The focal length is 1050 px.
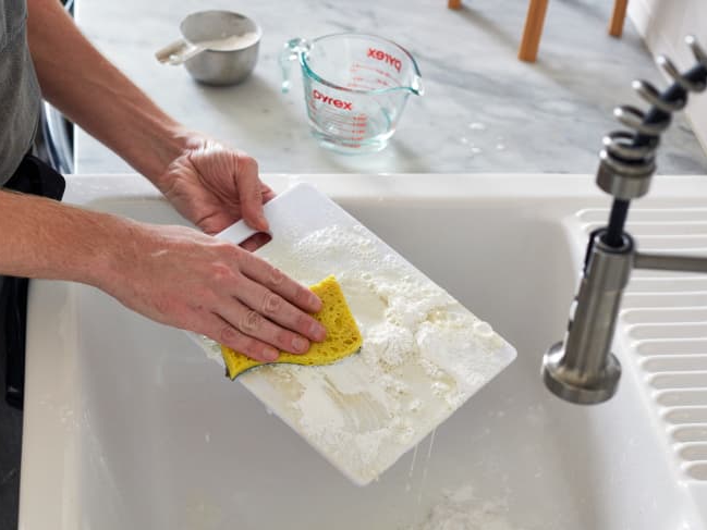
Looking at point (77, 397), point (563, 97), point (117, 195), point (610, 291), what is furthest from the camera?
point (563, 97)

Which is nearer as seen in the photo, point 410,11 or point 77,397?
point 77,397

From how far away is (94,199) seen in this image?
113 centimetres

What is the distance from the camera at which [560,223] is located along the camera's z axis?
1.17 meters

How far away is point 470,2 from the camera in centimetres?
158

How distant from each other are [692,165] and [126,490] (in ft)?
2.53

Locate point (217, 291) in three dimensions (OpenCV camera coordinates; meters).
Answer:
(-0.12, 0.02, 0.93)

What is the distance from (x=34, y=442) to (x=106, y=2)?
2.78ft

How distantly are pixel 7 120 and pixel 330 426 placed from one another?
16.1 inches

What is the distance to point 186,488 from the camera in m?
1.08

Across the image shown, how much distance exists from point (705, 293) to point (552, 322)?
17cm

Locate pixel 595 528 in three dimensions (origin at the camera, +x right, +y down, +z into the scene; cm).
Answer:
(24, 26, 103)

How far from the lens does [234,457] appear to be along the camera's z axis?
111 centimetres

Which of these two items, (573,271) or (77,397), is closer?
(77,397)

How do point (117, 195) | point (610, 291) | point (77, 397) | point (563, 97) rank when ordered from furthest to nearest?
1. point (563, 97)
2. point (117, 195)
3. point (77, 397)
4. point (610, 291)

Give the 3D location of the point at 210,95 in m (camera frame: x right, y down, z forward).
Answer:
(-0.19, -0.22, 1.37)

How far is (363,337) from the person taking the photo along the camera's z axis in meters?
0.98

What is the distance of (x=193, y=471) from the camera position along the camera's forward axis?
1.09 metres

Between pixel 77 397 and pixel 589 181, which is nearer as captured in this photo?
pixel 77 397

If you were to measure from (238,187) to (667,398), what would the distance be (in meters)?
0.48

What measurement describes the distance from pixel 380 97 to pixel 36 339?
52 centimetres

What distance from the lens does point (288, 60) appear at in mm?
1327

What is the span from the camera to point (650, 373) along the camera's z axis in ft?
3.25
